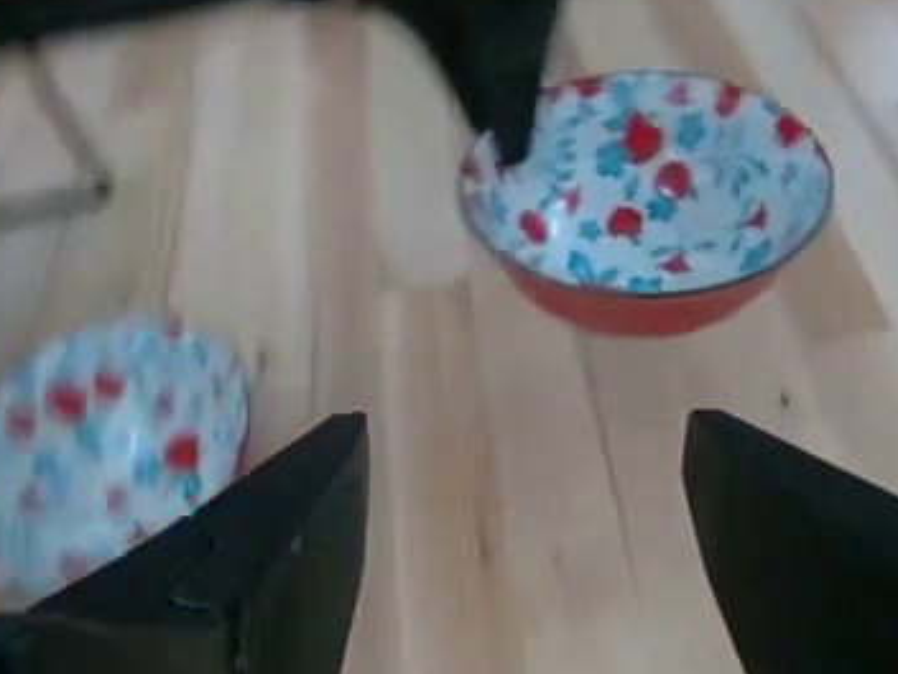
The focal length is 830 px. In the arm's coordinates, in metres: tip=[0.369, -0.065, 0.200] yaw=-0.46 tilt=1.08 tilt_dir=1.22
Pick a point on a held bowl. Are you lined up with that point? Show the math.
Held bowl: at (644, 200)
Spot straight below the gripper: below the picture
Error right in the picture ≈ 0.036 m
Error up in the picture ≈ 0.181 m
Picture right, in the arm's axes = (cos(yaw), sin(yaw)) = (cos(-0.46), sin(-0.46)) = (0.896, -0.444)
Picture up, in the arm's axes = (-sin(yaw), cos(yaw)) = (0.444, 0.896)
Move = error right × picture right + error up × picture up = 0.036 × (0.896, -0.444) + 0.181 × (0.444, 0.896) = (0.113, 0.146) m
Goal = tip + move = (0.369, -0.065) + (0.113, 0.146) = (0.482, 0.081) m
Length of the move = √(0.113² + 0.146²) = 0.185 m
Lined up (within 0.02 m)? 0.185 ≥ 0.02, so no
